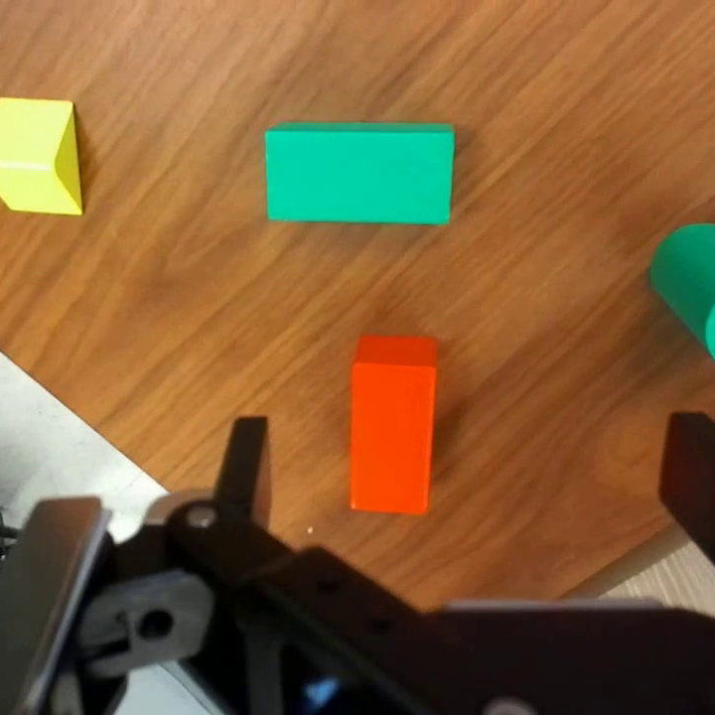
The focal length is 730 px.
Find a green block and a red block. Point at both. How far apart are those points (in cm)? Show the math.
Green block: at (358, 174), depth ~ 24.3 cm
Red block: at (391, 433), depth ~ 27.1 cm
Difference in the image plane ~ 9.0 cm
Depth difference = 27.1 - 24.3 = 2.8 cm
Distance = sqrt(difference in the image plane**2 + depth difference**2) = sqrt(9.0**2 + 2.8**2) = 9.4 cm
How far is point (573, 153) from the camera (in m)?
0.260
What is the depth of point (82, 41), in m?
0.265
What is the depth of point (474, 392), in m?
0.300
